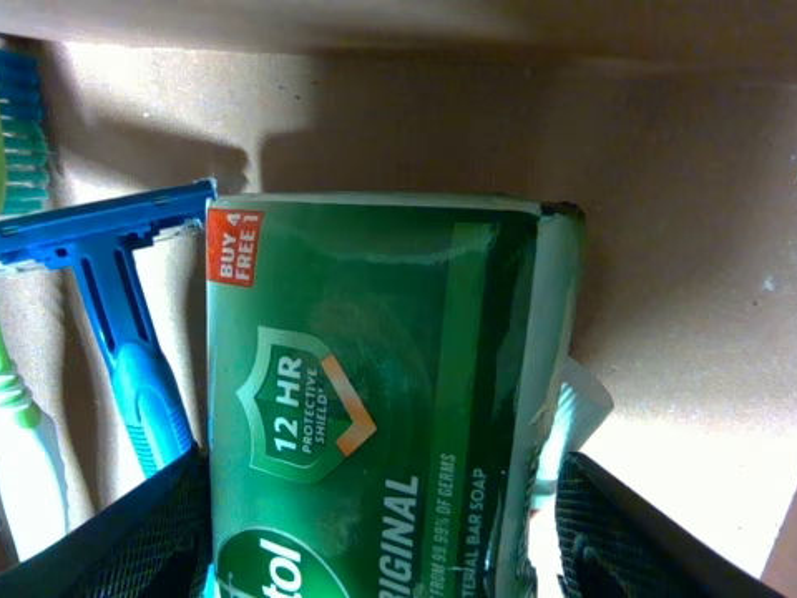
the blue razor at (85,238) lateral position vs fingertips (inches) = left by 1.9
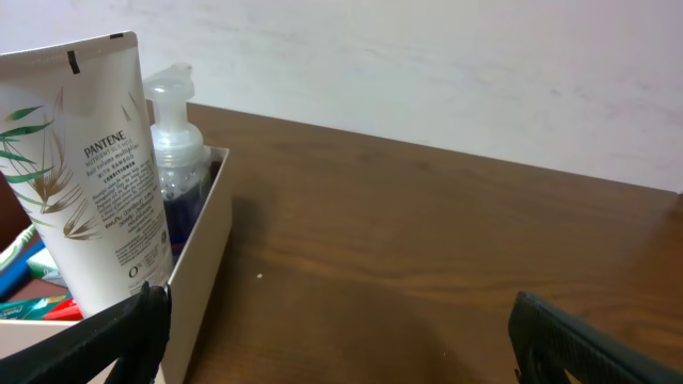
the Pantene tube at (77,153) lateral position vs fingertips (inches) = left by 4.1
